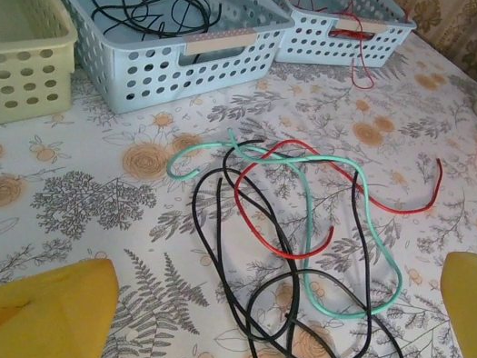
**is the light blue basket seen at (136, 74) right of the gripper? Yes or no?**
no

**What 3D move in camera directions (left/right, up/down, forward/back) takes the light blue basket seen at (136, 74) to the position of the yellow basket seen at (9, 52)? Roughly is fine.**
2 in to the left, 0 in up, 3 in back

